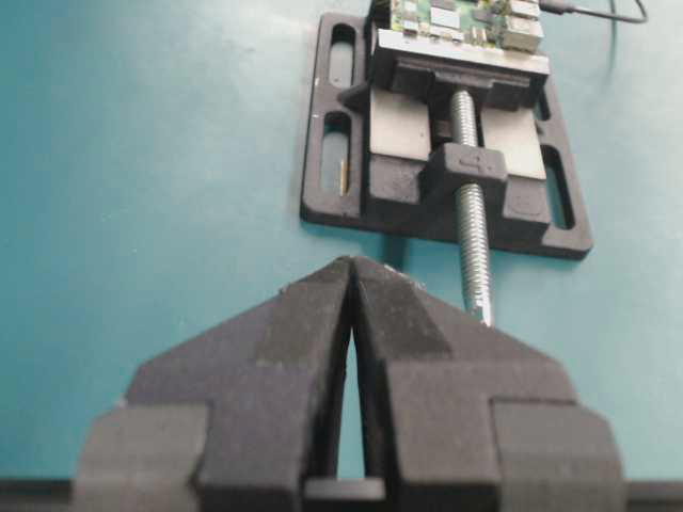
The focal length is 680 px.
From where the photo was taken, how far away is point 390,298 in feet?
0.378

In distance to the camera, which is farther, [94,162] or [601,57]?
[601,57]

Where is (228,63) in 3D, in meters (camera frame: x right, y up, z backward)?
(-0.066, 0.123, -0.442)

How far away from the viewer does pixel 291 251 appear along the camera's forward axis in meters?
0.353

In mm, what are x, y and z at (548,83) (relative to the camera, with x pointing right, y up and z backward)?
(152, 117, -473)

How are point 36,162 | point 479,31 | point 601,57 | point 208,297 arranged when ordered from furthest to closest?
point 601,57, point 479,31, point 36,162, point 208,297

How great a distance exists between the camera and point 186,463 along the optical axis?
6.9 centimetres

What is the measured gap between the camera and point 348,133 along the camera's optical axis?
0.419 m

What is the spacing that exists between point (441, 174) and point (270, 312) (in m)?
0.244

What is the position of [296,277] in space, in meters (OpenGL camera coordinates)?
(-0.017, -0.013, -0.343)

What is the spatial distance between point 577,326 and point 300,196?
0.163m

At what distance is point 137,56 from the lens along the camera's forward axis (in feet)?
1.413

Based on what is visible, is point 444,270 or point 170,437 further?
point 444,270

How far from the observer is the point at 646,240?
40.5 centimetres

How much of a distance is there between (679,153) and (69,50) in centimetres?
41.0

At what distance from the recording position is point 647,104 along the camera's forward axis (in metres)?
0.498

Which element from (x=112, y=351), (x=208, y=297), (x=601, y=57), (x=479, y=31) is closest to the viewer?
(x=112, y=351)

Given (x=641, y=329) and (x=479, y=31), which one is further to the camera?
(x=479, y=31)

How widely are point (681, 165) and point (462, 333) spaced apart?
1.410 ft

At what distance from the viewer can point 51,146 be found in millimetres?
370

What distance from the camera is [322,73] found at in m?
0.439

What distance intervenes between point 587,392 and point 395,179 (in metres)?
0.143

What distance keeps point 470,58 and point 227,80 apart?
151 millimetres
